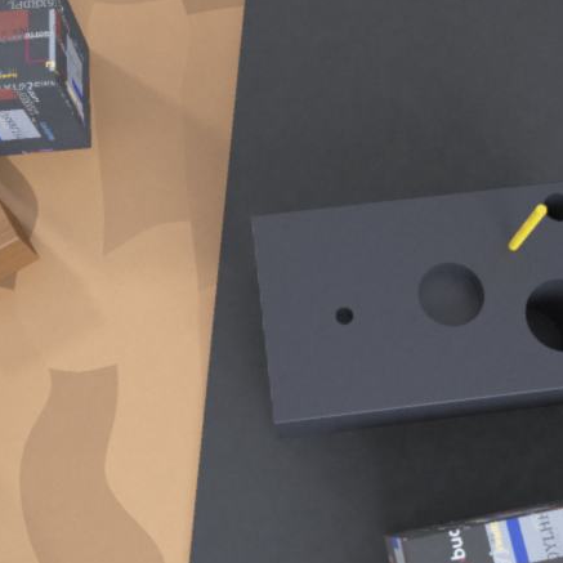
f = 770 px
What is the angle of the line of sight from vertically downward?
~17 degrees
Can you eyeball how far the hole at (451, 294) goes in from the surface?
~1.2 centimetres
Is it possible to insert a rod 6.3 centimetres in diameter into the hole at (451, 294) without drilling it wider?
No
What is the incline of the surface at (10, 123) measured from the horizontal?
~90 degrees
